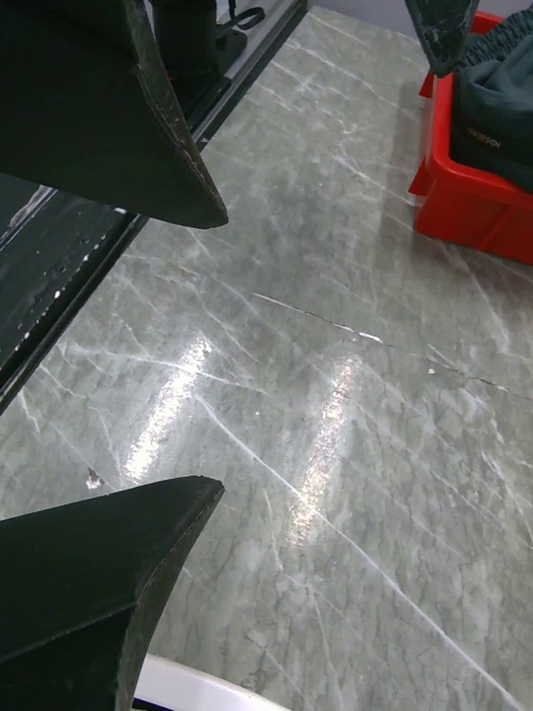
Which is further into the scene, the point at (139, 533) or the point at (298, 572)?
the point at (298, 572)
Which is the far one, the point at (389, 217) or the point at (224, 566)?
the point at (389, 217)
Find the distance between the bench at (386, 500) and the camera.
273mm
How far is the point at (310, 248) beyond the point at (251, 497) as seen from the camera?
106mm
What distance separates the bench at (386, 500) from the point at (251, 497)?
85mm
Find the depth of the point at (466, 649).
238mm
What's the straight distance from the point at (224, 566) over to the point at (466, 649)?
142mm
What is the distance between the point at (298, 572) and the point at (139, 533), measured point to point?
174mm
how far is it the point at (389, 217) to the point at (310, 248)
91mm
